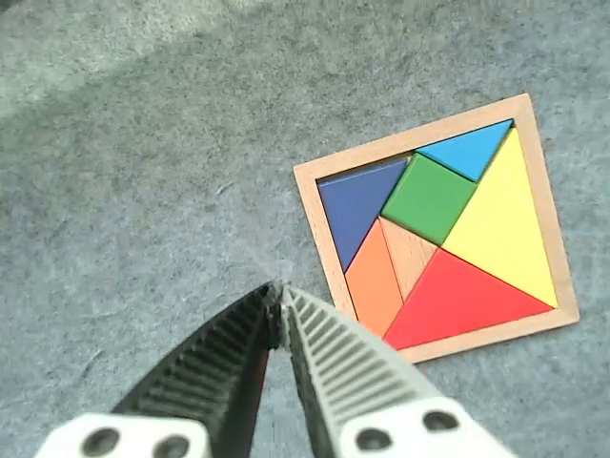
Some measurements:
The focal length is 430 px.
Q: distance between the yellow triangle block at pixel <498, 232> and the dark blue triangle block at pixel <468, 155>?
approx. 0.043 m
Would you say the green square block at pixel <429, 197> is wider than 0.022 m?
yep
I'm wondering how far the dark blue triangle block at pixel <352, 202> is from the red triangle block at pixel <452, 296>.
approx. 0.072 m
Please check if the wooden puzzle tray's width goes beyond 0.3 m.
nope
